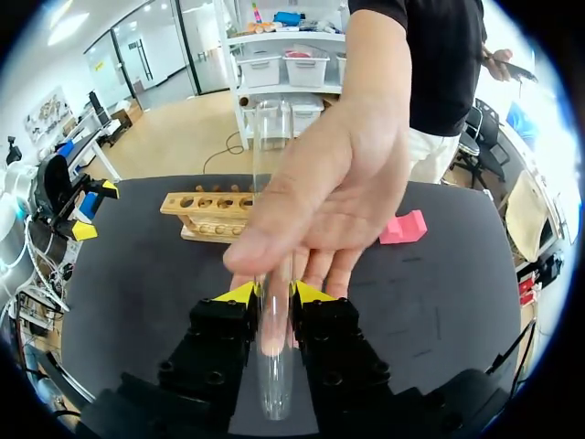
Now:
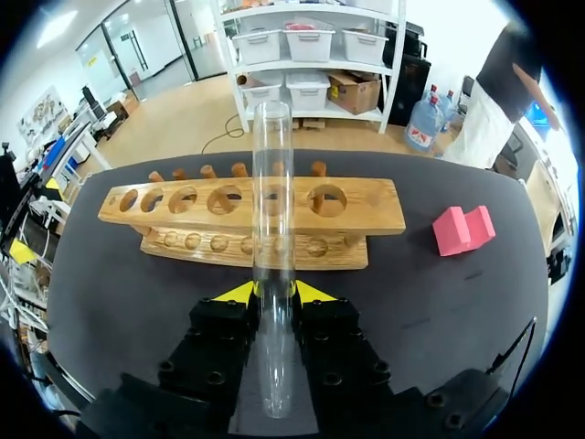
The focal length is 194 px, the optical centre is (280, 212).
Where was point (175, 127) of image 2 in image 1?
[178, 140]
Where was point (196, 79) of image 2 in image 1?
[199, 93]
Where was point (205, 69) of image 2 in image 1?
[208, 84]
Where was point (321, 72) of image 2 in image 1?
[315, 96]
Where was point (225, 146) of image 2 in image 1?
[226, 163]
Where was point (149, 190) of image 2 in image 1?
[202, 196]
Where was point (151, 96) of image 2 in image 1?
[154, 107]
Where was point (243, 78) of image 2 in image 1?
[245, 99]
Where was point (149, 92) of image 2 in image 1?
[153, 103]
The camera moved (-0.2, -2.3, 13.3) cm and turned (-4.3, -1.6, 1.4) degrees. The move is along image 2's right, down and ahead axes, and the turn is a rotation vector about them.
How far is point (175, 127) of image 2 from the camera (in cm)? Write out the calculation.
Same point in image 1: (178, 140)
Lens distortion: too large to triangulate
Estimated depth ≈ 175.2 cm
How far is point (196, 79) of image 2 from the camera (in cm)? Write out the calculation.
Same point in image 1: (199, 93)
Lens distortion: too large to triangulate
Estimated depth ≈ 249.1 cm
